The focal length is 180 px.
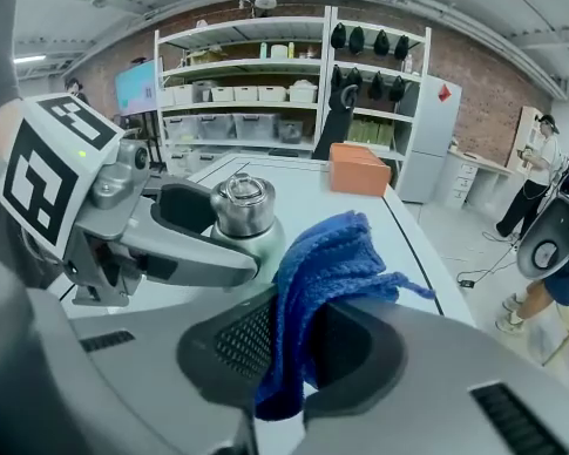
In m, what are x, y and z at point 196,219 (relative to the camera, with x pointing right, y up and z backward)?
(-0.097, 0.006, -0.187)

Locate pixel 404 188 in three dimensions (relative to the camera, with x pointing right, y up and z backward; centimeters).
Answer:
(144.4, 43.7, -182.3)

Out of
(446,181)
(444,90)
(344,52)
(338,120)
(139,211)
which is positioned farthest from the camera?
(446,181)

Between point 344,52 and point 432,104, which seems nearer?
point 432,104

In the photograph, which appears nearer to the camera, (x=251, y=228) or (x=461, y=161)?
(x=251, y=228)

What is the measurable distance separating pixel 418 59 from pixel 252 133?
80.46 inches

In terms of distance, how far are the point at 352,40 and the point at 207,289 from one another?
1977 mm

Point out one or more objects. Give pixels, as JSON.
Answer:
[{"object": "blue cloth", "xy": [325, 250]}]

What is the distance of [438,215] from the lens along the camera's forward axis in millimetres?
1784

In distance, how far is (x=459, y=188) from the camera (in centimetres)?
166.4

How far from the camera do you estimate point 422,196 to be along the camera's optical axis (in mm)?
1839

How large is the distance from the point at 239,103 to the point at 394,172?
76.66 inches

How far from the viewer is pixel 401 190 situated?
1.85 m

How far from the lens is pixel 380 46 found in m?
0.93

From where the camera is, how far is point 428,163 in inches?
62.19

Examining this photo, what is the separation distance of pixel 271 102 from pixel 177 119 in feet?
3.76

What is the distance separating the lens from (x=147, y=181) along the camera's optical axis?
0.453 feet

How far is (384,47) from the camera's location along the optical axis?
92.8 cm
